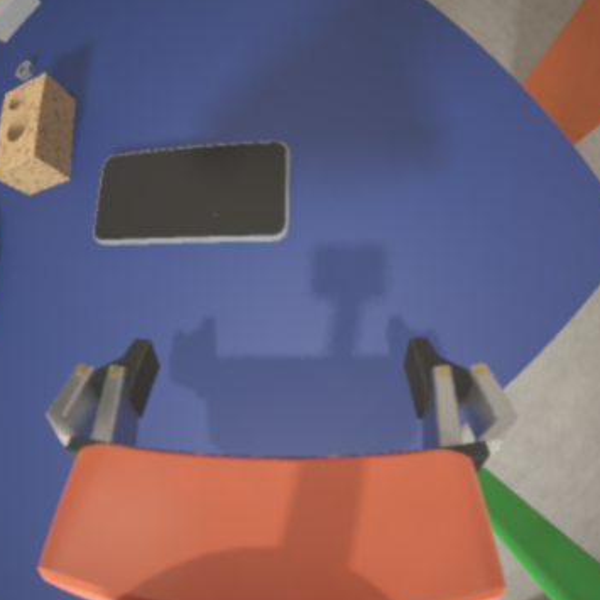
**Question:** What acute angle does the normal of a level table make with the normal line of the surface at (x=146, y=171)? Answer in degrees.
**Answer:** 0

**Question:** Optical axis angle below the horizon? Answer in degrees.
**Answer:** 85

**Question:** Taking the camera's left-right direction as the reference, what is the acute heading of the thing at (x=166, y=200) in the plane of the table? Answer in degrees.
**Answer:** 0

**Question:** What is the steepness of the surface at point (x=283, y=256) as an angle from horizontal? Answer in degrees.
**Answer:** 0

